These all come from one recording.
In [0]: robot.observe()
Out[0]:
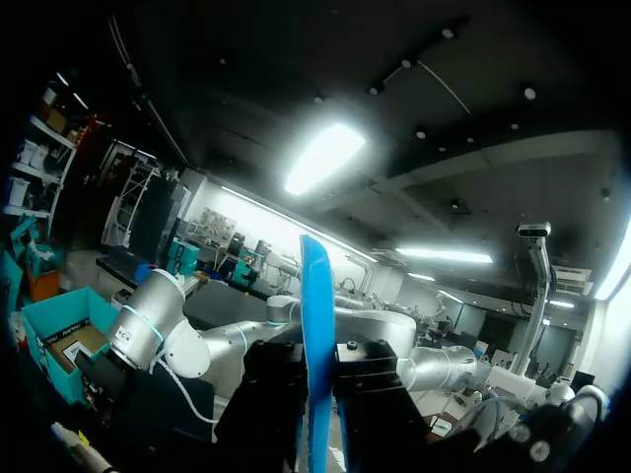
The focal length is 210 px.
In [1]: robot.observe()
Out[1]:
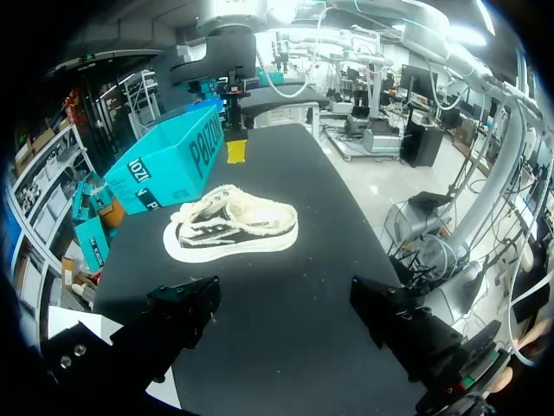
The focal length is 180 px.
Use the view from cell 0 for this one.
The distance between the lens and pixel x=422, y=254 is 3.47 m.
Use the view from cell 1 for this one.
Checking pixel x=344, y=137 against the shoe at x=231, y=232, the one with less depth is the shoe at x=231, y=232.
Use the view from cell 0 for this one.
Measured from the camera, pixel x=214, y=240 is 5.02 m away.
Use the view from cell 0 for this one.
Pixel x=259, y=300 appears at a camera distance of 2.13 m.
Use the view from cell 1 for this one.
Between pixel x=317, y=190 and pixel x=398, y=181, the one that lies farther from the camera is pixel x=398, y=181.
